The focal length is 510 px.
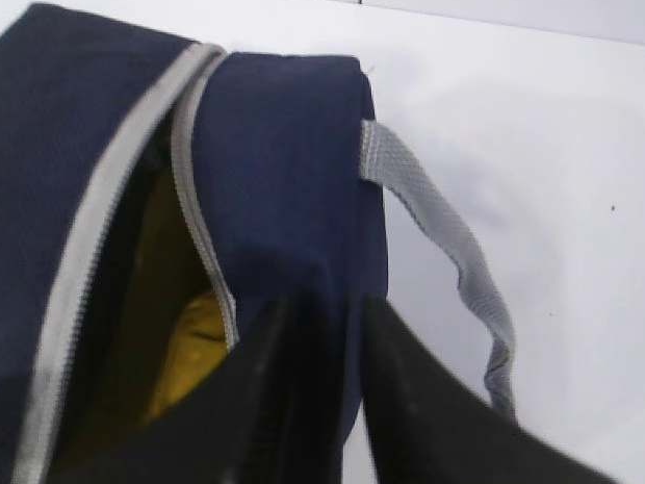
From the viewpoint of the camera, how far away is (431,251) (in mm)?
372

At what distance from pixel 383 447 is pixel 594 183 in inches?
14.37

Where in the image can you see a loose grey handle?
[442, 231]

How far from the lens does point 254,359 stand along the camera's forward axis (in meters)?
0.091

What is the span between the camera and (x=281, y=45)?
0.469m

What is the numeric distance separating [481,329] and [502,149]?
6.04 inches

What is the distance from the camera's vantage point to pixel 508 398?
0.326 metres

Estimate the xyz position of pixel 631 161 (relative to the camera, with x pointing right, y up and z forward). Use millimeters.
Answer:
(244, 63, 401)

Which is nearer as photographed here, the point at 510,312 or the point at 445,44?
the point at 510,312

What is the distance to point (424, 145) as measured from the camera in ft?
1.362

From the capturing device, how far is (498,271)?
1.199ft

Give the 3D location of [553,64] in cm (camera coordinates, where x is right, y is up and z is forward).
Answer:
(20.5, 15.8, 44.8)

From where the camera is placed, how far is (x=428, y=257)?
1.216 feet

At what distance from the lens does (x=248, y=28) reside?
0.479m

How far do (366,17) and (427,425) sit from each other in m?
0.473

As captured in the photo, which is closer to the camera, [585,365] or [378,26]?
[585,365]

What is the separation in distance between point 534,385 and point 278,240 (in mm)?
276

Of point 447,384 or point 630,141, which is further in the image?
point 630,141
